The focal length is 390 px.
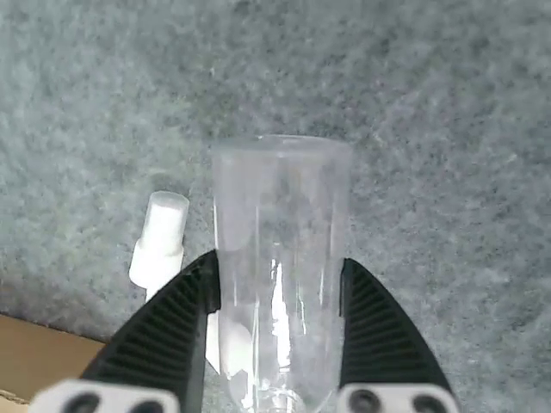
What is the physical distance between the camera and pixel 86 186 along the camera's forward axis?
7.75 inches

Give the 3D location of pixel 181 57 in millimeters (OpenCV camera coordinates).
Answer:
(-43, -63, 164)

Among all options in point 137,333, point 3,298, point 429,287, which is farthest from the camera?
point 3,298

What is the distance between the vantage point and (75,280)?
21.9 cm

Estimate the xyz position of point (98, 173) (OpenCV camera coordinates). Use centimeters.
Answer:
(-9.2, -1.7, 19.3)

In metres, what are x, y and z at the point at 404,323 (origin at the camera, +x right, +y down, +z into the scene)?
(0.031, 0.030, 0.099)

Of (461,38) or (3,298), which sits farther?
(3,298)

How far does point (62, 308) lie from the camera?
0.229m

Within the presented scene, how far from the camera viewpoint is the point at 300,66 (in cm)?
15.5

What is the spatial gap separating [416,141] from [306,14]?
65 millimetres

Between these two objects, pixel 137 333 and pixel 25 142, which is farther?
pixel 25 142

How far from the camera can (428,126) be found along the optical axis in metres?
0.150

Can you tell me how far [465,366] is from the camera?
17.7cm

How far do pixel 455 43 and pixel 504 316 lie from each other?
113 mm

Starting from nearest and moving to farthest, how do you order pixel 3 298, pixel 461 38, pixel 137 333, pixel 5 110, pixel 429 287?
pixel 137 333 < pixel 461 38 < pixel 429 287 < pixel 5 110 < pixel 3 298

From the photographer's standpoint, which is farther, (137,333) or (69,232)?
(69,232)

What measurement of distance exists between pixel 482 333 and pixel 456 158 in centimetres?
7.8

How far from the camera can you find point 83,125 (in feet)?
0.610

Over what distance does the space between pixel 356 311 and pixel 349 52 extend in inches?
3.85

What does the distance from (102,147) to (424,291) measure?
0.163 metres

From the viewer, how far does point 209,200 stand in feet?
0.602

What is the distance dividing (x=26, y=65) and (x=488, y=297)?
9.20 inches

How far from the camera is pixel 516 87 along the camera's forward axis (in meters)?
0.140
